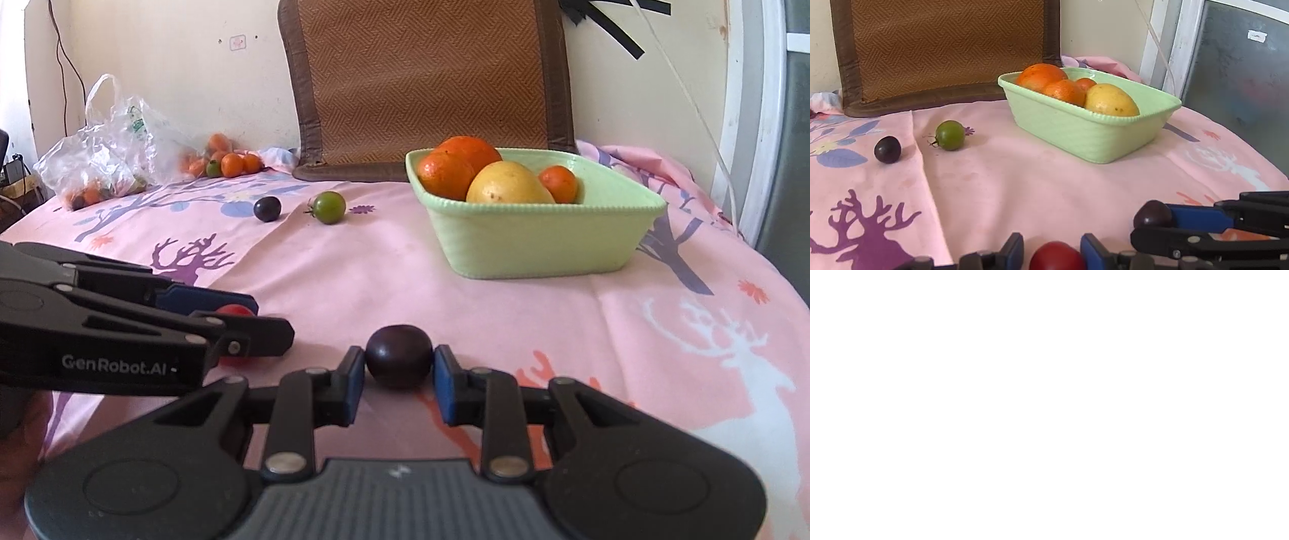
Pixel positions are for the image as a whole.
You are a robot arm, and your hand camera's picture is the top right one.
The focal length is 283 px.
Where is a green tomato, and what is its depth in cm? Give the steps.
Pixel: (950, 135)
Edge pixels: (948, 151), (951, 120)
Apparent size = √((951 - 948)² + (151 - 120)²) = 31 px
True size ≈ 2.9 cm
Distance = focal length · true size / apparent size = 283 · 2.9 / 31 = 26.5 cm
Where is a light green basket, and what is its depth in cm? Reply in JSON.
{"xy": [1099, 138], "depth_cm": 23.9}
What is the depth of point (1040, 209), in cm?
20.0
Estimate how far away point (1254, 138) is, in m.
0.450
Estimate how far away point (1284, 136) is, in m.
0.388
